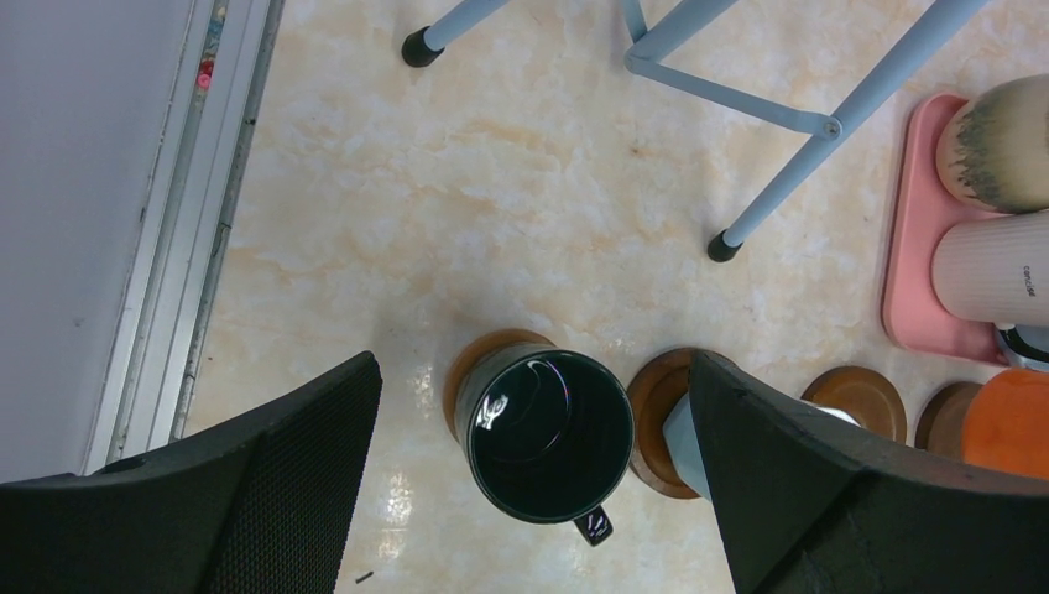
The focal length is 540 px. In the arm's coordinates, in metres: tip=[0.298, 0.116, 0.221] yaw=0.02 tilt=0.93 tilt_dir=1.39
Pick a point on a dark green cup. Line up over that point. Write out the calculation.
Dark green cup: pixel (544, 421)
Spot straight below the gripper: (450, 337)
Error right in the picture ≈ 0.061 m
Error up in the picture ≈ -0.055 m
Picture right, in the arm's axes = (cos(yaw), sin(yaw)) = (cos(0.02), sin(0.02)) = (1.000, 0.020)
Picture up, in the arm's axes = (-sin(yaw), cos(yaw)) = (-0.020, 1.000)
Move = error right × picture right + error up × picture up = 0.061 × (1.000, 0.020) + (-0.055) × (-0.020, 1.000) = (0.062, -0.054) m
Target = tip + move = (0.298, 0.116) + (0.062, -0.054) = (0.360, 0.062) m
Distance to move = √(0.062² + (-0.054)²) = 0.082 m
Already lined up (within 0.02 m)? 0.082 ≥ 0.02, so no
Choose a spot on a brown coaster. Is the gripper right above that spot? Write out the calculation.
Brown coaster: pixel (850, 389)
Spot straight below the gripper: (450, 337)
Error right in the picture ≈ 0.319 m
Error up in the picture ≈ -0.044 m
Picture right, in the arm's axes = (cos(yaw), sin(yaw)) = (cos(0.02), sin(0.02)) = (1.000, 0.020)
Picture up, in the arm's axes = (-sin(yaw), cos(yaw)) = (-0.020, 1.000)
Move = error right × picture right + error up × picture up = 0.319 × (1.000, 0.020) + (-0.044) × (-0.020, 1.000) = (0.320, -0.038) m
Target = tip + move = (0.298, 0.116) + (0.320, -0.038) = (0.618, 0.078) m
Distance to move = √(0.320² + (-0.038)²) = 0.322 m
Lined up (within 0.02 m)? 0.322 ≥ 0.02, so no
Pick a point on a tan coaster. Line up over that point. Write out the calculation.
Tan coaster: pixel (657, 389)
Spot straight below the gripper: (450, 337)
Error right in the picture ≈ 0.144 m
Error up in the picture ≈ -0.037 m
Picture right, in the arm's axes = (cos(yaw), sin(yaw)) = (cos(0.02), sin(0.02)) = (1.000, 0.020)
Picture up, in the arm's axes = (-sin(yaw), cos(yaw)) = (-0.020, 1.000)
Move = error right × picture right + error up × picture up = 0.144 × (1.000, 0.020) + (-0.037) × (-0.020, 1.000) = (0.145, -0.034) m
Target = tip + move = (0.298, 0.116) + (0.145, -0.034) = (0.443, 0.082) m
Distance to move = √(0.145² + (-0.034)²) = 0.149 m
Already lined up (within 0.02 m)? 0.149 ≥ 0.02, so no
